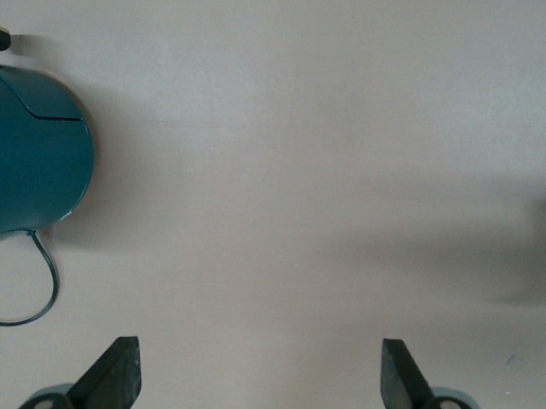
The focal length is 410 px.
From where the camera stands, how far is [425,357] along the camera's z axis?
0.62 metres

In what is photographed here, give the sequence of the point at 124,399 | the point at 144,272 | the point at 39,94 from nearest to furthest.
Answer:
the point at 124,399 < the point at 39,94 < the point at 144,272

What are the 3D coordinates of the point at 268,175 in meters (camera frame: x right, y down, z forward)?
(-0.006, -0.042, 0.597)

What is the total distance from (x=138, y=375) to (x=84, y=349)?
57.9 cm

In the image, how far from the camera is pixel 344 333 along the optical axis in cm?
62.8

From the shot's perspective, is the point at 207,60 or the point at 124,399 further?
the point at 207,60

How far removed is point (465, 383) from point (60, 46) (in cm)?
78.6

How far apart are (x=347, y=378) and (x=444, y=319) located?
178 millimetres

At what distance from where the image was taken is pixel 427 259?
1.967ft

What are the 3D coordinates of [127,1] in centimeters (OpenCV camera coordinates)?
(-19.9, -27.9, 57.2)

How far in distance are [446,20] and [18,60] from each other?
0.60 metres

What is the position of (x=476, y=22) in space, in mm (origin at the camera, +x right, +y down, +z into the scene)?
(274, -245, 543)

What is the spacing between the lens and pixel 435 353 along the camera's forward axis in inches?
24.52

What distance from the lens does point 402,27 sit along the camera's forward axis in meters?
0.55

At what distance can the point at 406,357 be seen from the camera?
5.18 inches

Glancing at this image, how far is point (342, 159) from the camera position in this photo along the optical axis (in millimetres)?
585

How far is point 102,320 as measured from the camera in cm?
65.3

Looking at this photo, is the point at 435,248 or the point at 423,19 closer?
the point at 423,19

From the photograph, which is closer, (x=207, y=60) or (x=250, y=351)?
(x=207, y=60)

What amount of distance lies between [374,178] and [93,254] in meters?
0.44

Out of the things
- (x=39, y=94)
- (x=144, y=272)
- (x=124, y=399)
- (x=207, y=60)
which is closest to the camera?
(x=124, y=399)

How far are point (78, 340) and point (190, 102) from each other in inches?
16.46

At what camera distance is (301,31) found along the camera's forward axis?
22.11 inches
